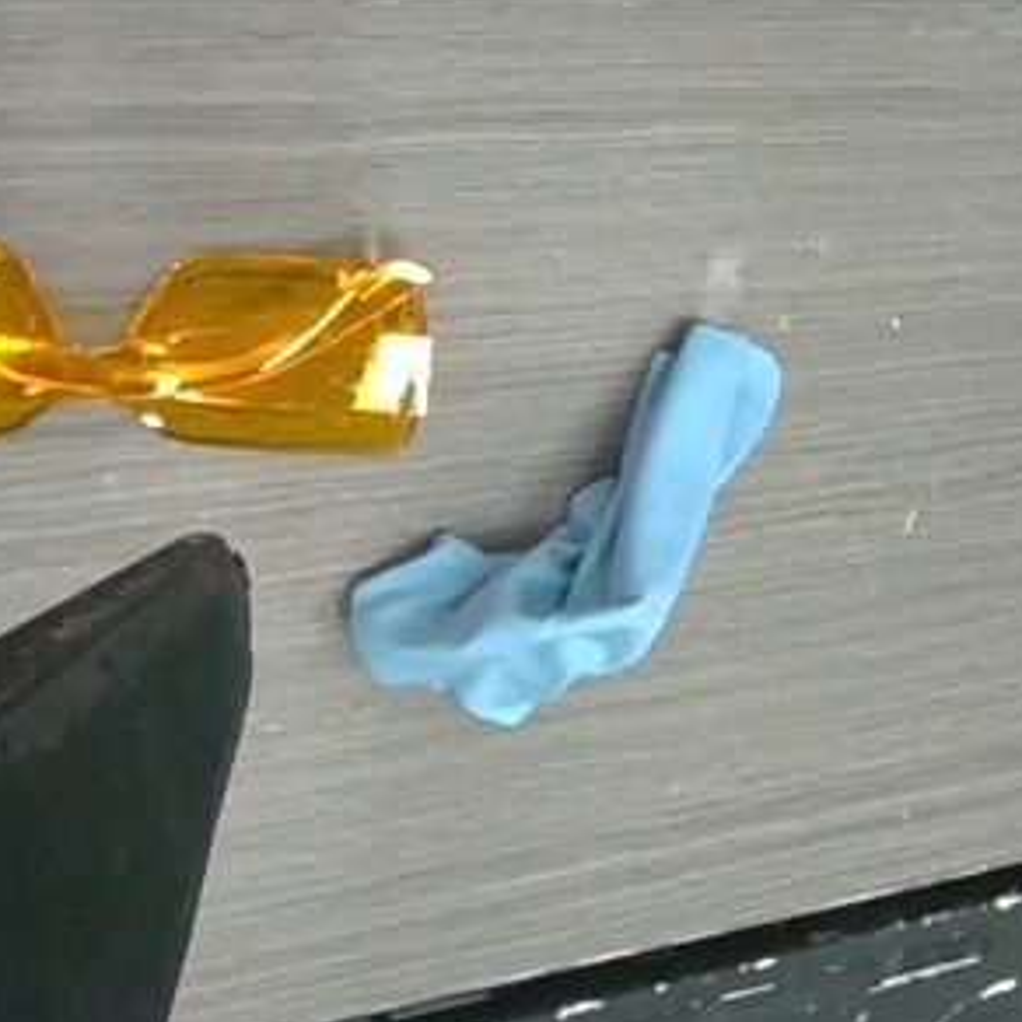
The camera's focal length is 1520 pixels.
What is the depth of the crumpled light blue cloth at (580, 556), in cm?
39.4
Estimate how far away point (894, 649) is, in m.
0.44
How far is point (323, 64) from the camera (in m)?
0.34
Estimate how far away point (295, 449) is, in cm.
34.7
